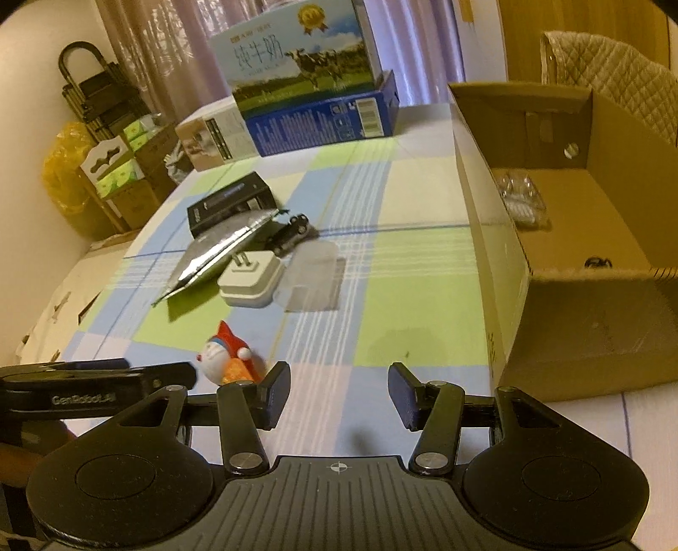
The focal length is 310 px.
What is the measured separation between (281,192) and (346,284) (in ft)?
0.818

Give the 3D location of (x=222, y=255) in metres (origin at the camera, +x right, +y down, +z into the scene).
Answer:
(-0.133, -0.044, 0.350)

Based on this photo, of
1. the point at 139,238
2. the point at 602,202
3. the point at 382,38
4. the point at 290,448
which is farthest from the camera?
the point at 382,38

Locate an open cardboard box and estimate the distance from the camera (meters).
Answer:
(564, 237), 0.275 meters

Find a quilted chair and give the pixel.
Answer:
[610,89]

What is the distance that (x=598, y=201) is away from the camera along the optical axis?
292 millimetres

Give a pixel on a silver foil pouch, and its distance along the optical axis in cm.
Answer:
(216, 259), 34.8 cm

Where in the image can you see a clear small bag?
(316, 278)

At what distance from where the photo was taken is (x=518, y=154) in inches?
13.98

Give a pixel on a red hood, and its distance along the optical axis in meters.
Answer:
(227, 358), 0.239 meters

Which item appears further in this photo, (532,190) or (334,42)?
(334,42)

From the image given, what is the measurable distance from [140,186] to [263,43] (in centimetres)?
95.7

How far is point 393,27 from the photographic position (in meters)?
1.030

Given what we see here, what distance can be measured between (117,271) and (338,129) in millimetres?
493

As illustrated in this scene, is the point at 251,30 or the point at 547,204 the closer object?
the point at 547,204

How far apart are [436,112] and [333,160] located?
27.6 cm

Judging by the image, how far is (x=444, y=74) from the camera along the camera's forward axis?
1.142 meters

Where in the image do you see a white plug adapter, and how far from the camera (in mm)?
[250,280], 320 mm

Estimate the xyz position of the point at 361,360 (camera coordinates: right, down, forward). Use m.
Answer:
(0.020, 0.054, 0.254)

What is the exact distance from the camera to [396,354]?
250mm

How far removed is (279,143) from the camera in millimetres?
584

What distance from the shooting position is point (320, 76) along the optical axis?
46.3 centimetres

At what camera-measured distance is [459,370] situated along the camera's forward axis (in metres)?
0.225
